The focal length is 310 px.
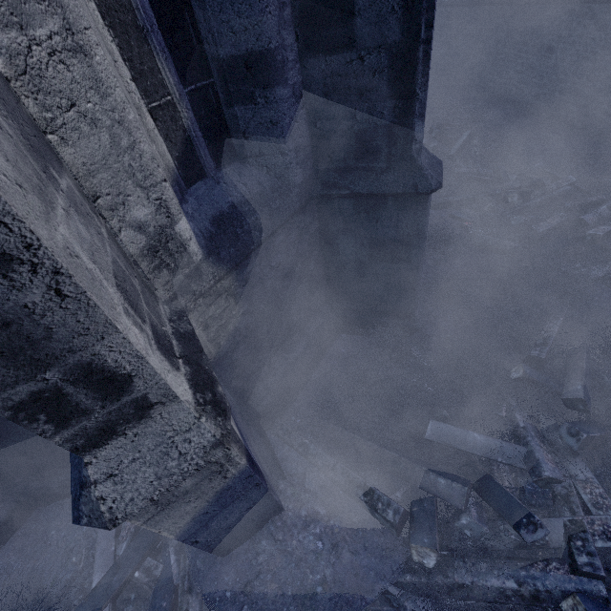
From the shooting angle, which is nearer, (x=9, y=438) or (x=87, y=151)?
(x=87, y=151)

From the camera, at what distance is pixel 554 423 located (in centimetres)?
324

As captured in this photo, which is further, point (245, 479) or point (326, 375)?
point (326, 375)

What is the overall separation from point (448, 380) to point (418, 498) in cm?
146

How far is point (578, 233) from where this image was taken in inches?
213

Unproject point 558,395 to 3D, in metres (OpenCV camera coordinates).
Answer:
(2.85, 1.01, 3.43)

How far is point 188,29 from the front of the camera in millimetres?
2357

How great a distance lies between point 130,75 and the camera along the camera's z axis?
81.0 inches

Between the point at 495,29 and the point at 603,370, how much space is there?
13665 mm

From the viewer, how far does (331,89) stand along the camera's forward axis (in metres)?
2.82

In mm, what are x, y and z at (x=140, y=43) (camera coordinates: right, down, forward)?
(-1127, -1793, 2090)

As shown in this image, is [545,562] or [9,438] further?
[9,438]

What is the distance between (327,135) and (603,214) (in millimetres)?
5618

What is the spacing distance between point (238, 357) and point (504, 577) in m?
2.93

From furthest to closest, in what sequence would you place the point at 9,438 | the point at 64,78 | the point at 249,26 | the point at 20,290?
1. the point at 9,438
2. the point at 249,26
3. the point at 64,78
4. the point at 20,290

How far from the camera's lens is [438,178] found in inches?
123

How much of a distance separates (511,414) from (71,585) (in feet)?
16.2

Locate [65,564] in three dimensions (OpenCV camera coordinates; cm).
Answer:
(-258, 279, 329)

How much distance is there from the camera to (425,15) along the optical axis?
233 centimetres

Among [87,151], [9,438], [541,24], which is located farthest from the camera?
[541,24]

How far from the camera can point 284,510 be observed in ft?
9.55

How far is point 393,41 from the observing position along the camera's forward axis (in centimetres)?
248

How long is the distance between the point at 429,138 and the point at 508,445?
30.2 feet
